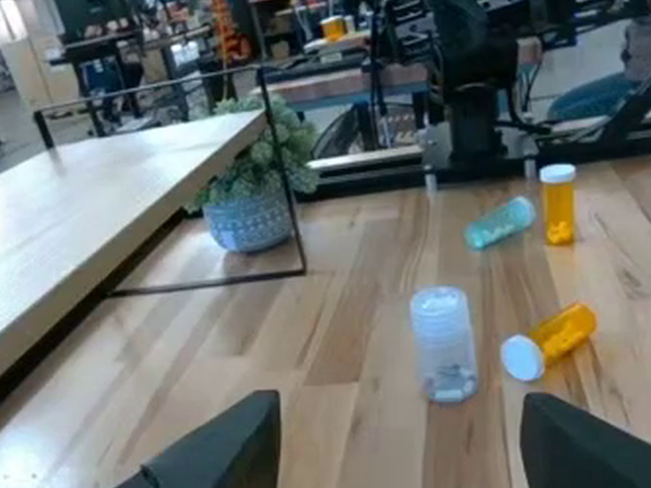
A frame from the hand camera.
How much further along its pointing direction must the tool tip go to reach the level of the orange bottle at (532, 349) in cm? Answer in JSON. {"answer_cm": 24.0}
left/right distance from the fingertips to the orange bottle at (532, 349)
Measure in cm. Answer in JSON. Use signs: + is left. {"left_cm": -9.1}
